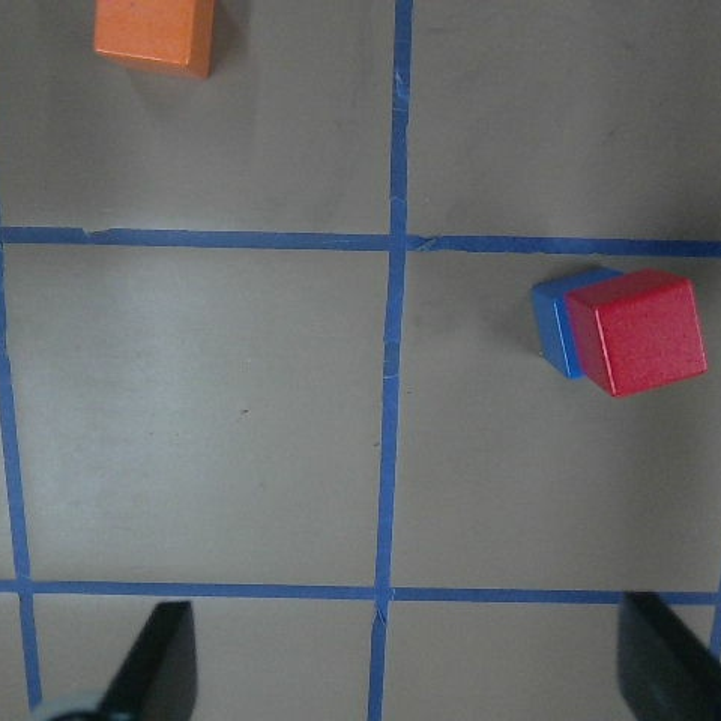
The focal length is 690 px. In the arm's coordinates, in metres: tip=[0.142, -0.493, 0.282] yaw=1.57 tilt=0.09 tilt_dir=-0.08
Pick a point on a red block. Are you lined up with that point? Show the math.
Red block: at (636, 326)
Where the gripper would land: (373, 371)
Error right in the image ≈ 0.127 m
Error up in the image ≈ 0.039 m
Image right, in the arm's axes = (cos(yaw), sin(yaw)) = (cos(1.57), sin(1.57)) = (0.001, 1.000)
Image up, in the arm's axes = (-sin(yaw), cos(yaw)) = (-1.000, 0.001)
Move = error right × image right + error up × image up = 0.127 × (0.001, 1.000) + 0.039 × (-1.000, 0.001) = (-0.039, 0.127) m
Target = tip + move = (0.142, -0.493) + (-0.039, 0.127) = (0.103, -0.366) m
Distance to move = √((-0.039)² + 0.127²) = 0.133 m
Lined up (within 0.02 m)? 0.133 ≥ 0.02, so no
